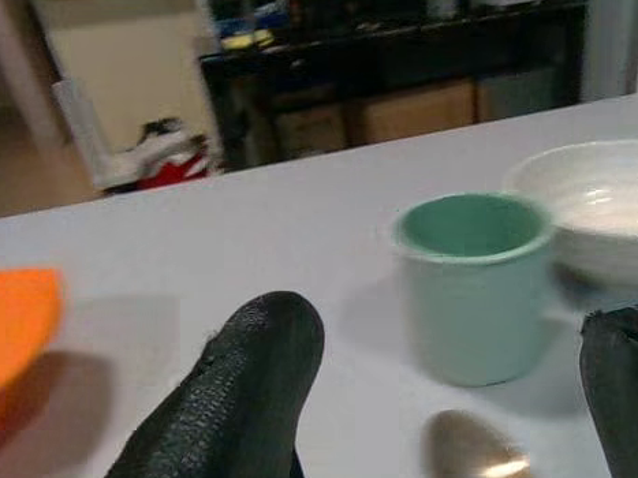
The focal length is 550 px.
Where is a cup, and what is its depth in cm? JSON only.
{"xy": [491, 344], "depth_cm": 27.2}
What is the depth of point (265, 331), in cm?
8.3
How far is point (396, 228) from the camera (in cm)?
28.8
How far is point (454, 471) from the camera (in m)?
0.242
